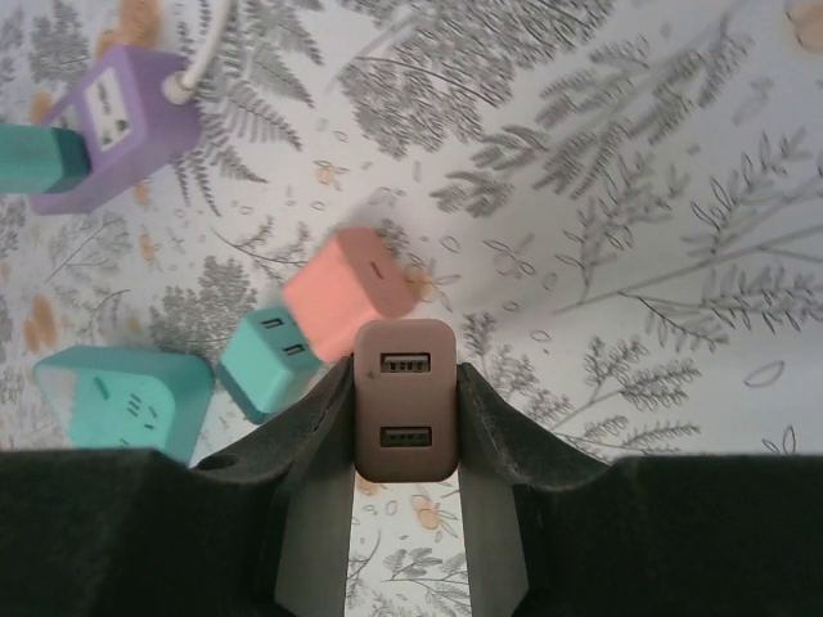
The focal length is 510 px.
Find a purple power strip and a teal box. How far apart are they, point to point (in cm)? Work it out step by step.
Purple power strip: at (135, 131), depth ≈ 25.1 cm
Teal box: at (44, 160), depth ≈ 26.1 cm
Gap in the image plane ≈ 5.5 cm
Depth gap = 26.1 − 25.1 = 1.0 cm
Distance = √(gap in the image plane² + depth gap²) = √(5.5² + 1.0²) = 5.6 cm
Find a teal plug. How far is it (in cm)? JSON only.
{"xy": [112, 397], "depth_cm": 30.8}
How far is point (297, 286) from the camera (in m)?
0.21
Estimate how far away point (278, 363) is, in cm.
23.2
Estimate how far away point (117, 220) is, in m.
0.34
